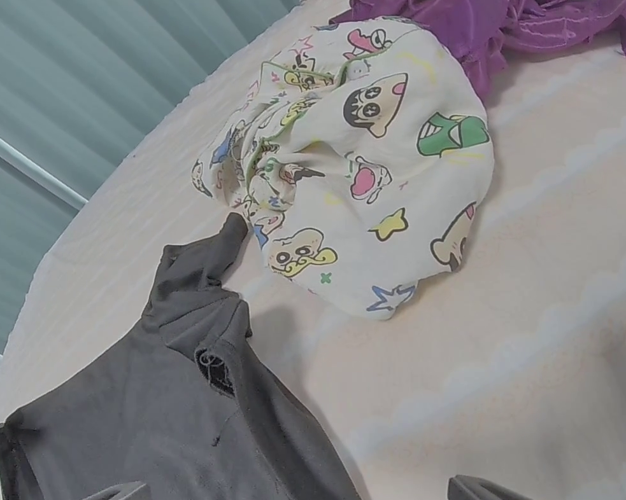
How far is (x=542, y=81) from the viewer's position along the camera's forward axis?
0.245 metres

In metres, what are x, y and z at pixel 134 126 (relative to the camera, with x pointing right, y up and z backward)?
(-0.776, 0.582, -1.353)

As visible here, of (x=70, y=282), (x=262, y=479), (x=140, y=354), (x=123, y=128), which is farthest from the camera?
(x=123, y=128)

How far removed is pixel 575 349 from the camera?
0.129 m

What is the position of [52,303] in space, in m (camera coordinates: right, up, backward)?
(-0.668, -0.109, -0.696)

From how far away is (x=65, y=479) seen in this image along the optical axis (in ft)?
0.842

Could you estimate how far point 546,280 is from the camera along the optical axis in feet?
0.512

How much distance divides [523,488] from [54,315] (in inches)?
34.31

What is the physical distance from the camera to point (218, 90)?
0.796 meters

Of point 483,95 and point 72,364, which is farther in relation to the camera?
point 72,364

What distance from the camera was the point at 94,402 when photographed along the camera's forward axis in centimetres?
30.4

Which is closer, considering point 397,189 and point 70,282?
point 397,189

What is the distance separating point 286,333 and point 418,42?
8.70 inches

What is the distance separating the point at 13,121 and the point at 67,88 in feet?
0.993

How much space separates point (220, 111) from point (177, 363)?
0.564 metres

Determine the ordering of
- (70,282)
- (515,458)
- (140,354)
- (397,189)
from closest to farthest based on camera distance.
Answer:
(515,458) → (397,189) → (140,354) → (70,282)

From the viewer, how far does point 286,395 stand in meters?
0.180

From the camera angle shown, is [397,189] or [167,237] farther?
[167,237]

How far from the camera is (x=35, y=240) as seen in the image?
147.2cm

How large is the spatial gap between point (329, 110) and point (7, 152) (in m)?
1.723

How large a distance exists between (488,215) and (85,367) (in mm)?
485

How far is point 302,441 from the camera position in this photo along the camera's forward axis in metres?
0.154

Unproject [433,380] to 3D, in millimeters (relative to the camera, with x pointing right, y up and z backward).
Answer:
(64, -65, -157)
